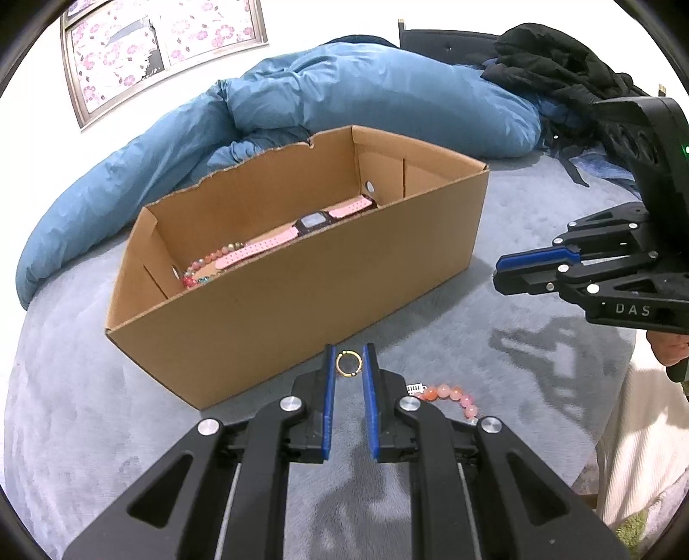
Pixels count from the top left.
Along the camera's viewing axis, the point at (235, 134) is 20 in out.
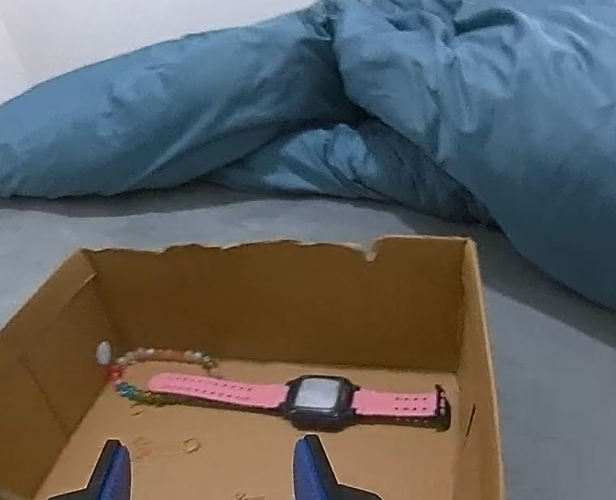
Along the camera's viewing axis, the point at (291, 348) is 15 in out.
